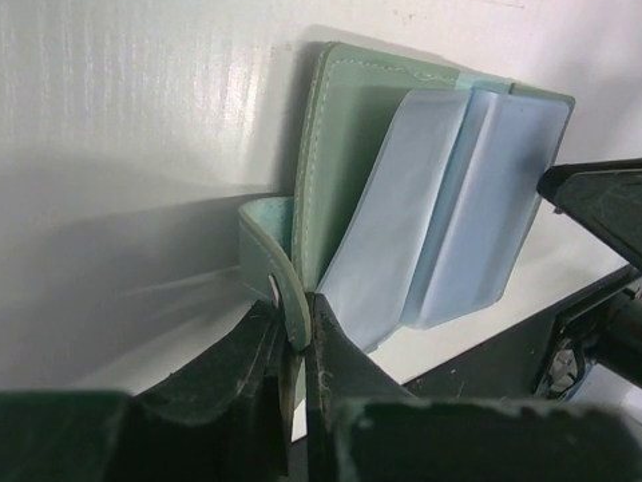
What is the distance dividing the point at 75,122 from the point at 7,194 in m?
0.020

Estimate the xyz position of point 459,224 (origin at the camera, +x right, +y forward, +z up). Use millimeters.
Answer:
(50, 190, 6)

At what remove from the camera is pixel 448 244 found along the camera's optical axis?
191 millimetres

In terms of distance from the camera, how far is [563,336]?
1.229 feet

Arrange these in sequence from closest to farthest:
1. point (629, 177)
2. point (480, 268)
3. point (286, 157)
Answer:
point (286, 157)
point (629, 177)
point (480, 268)

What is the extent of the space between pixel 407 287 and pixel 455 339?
0.311 ft

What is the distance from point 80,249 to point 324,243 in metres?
0.065

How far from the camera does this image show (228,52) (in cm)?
12.1

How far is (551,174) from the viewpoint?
0.717 feet

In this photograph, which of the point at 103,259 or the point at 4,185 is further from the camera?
the point at 103,259

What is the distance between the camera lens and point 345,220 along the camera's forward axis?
6.10 inches

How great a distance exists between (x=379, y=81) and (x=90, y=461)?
13.2cm

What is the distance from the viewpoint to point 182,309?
0.146 meters

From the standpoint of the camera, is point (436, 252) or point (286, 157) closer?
point (286, 157)

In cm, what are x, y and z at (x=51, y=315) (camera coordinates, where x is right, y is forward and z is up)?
(-6.4, 12.1, -1.7)

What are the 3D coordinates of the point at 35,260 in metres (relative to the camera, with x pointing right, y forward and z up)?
(-0.063, 0.113, -0.004)

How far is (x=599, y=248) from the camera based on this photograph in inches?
14.14

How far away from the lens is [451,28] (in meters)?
0.166

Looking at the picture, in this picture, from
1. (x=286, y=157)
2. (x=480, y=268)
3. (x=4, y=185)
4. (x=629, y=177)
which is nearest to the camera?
(x=4, y=185)

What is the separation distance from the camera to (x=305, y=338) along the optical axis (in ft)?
0.354

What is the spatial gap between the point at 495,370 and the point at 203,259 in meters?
0.243

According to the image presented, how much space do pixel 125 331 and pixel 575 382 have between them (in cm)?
41.5

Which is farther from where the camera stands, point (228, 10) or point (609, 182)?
point (609, 182)
